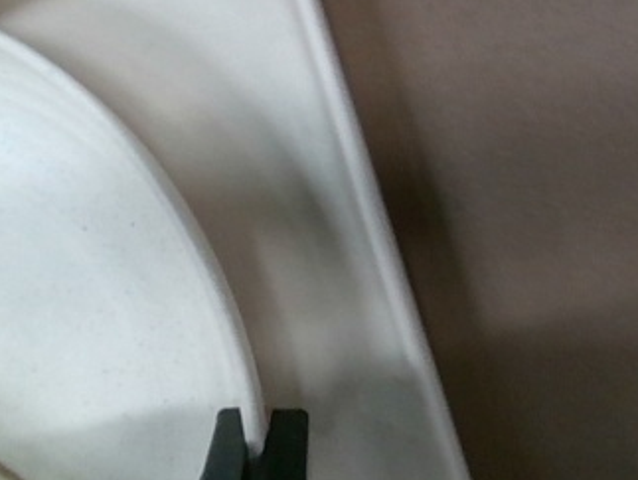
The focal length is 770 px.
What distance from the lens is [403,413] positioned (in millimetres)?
161

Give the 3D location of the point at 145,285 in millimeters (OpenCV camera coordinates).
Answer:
(-40, 10, 179)

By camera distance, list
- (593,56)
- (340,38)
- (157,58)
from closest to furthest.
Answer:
(593,56)
(340,38)
(157,58)

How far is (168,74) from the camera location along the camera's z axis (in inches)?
6.68

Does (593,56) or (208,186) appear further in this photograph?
(208,186)

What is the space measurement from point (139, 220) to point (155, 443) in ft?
0.18

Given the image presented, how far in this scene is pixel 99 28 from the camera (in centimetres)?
17.4

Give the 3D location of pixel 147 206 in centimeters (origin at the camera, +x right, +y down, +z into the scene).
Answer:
(-3.9, -0.8, 17.2)

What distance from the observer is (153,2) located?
0.551 ft

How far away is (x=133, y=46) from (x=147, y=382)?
0.08 meters

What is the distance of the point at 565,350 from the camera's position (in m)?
0.14

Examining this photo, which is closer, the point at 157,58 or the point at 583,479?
the point at 583,479

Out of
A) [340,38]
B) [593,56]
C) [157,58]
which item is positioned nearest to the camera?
[593,56]

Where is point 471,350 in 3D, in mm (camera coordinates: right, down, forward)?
(29, 21, 148)

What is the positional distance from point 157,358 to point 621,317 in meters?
0.10

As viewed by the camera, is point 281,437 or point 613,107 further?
point 281,437

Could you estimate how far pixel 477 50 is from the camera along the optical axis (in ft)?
0.44

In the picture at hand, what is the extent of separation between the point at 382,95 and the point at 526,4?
3.2 centimetres

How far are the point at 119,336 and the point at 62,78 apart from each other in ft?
0.21

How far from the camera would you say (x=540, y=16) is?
13.0cm

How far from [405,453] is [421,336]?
2.7cm

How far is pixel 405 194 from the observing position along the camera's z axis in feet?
0.49

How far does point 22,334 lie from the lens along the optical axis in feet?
0.64
